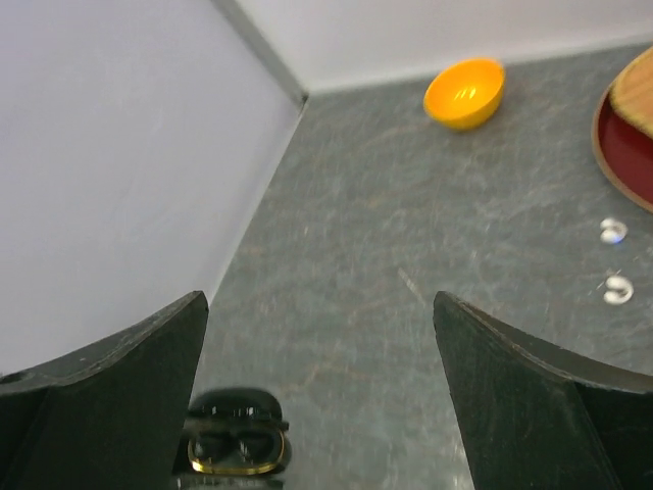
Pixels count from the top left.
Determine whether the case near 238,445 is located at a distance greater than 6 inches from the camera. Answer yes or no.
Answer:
yes
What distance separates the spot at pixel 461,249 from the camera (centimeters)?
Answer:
51.7 centimeters
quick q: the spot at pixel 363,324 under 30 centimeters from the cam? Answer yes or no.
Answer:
no
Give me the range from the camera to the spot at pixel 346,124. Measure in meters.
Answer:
0.770 meters
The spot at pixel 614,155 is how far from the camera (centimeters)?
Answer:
45.6 centimeters
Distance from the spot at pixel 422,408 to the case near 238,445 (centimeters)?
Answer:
30.1 centimeters
